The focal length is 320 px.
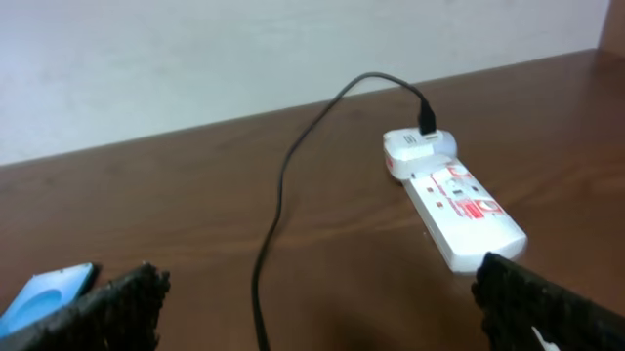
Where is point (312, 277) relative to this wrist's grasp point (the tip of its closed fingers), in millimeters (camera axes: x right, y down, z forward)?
(3, 58, 189)

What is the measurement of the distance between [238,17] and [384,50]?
25.8 cm

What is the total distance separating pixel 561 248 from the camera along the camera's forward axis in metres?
0.261

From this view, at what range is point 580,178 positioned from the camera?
318 millimetres

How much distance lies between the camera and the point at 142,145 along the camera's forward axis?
59.7cm

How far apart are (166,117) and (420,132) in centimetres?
48.4

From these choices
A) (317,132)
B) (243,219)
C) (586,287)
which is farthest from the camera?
(317,132)

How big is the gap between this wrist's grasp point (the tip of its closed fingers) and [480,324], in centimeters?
19.2

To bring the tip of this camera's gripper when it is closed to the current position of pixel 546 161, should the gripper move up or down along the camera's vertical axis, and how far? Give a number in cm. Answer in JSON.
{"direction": "up", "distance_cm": 4.9}

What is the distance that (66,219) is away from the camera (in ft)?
1.436

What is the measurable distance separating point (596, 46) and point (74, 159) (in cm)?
100.7

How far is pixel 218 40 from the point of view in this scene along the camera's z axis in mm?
536

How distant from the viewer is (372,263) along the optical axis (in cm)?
28.3

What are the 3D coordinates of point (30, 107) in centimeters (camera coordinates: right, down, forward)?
(-51.6, -12.3, 58.0)

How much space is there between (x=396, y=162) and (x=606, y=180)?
0.672 feet

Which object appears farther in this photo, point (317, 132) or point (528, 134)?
point (317, 132)

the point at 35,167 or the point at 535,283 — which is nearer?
the point at 535,283

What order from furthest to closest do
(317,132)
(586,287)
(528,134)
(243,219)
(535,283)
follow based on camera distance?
(317,132) → (528,134) → (243,219) → (586,287) → (535,283)

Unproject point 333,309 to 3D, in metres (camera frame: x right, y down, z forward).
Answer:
(0.019, 0.109, 0.254)

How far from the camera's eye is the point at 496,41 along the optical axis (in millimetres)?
571

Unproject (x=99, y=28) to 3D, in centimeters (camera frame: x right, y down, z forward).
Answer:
(-34.6, -23.9, 51.5)

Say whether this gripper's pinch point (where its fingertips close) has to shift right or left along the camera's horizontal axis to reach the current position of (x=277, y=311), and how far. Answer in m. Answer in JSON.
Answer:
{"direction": "left", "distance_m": 0.026}

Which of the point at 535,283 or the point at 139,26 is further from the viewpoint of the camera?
the point at 139,26

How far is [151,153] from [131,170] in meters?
0.051

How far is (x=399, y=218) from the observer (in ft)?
1.055

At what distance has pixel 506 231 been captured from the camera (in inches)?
9.98

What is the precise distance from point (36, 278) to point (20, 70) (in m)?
0.414
